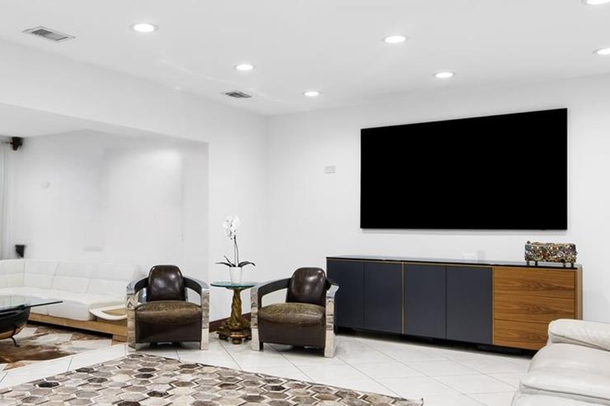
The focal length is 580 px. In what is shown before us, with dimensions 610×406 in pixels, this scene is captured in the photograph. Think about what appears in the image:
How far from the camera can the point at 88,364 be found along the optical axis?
200 inches

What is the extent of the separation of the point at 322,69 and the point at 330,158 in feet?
6.29

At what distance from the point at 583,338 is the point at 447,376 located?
1525 mm

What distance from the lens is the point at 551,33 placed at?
15.8 ft

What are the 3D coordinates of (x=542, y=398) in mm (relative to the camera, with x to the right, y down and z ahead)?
(910, 776, 2478)

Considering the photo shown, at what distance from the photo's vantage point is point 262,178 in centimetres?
766

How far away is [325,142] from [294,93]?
1036 millimetres

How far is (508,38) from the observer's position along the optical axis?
16.0ft

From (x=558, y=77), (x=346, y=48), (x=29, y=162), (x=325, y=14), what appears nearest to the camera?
(x=325, y=14)

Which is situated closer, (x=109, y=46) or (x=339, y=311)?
(x=109, y=46)

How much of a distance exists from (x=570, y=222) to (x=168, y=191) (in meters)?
4.31

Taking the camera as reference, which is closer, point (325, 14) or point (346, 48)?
point (325, 14)

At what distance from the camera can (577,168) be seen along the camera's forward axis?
627cm

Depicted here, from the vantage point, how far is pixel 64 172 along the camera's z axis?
307 inches

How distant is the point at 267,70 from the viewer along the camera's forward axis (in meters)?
5.54

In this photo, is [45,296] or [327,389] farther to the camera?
[45,296]

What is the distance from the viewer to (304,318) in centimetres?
568

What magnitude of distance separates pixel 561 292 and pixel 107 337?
4.65 metres

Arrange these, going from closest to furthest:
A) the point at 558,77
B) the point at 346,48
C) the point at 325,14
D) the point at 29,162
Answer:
the point at 325,14 < the point at 346,48 < the point at 558,77 < the point at 29,162

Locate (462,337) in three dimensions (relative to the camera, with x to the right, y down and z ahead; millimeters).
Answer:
(1529, 1365, 6198)

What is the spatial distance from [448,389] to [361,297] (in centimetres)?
196

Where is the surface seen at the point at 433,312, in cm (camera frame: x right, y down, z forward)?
(127, 114, 632)

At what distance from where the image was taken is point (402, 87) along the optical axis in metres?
6.41
